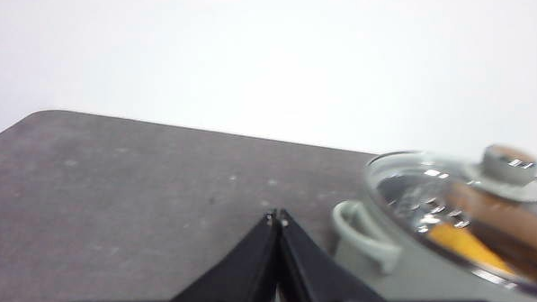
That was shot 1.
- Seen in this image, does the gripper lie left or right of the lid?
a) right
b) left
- b
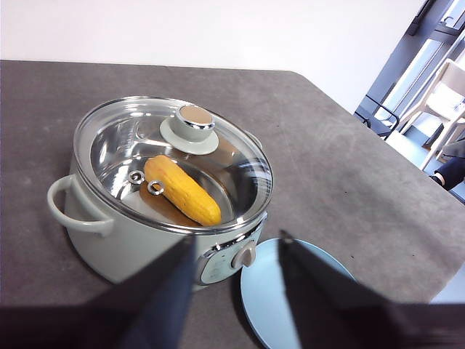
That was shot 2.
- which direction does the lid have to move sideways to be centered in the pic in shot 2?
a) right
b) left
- a
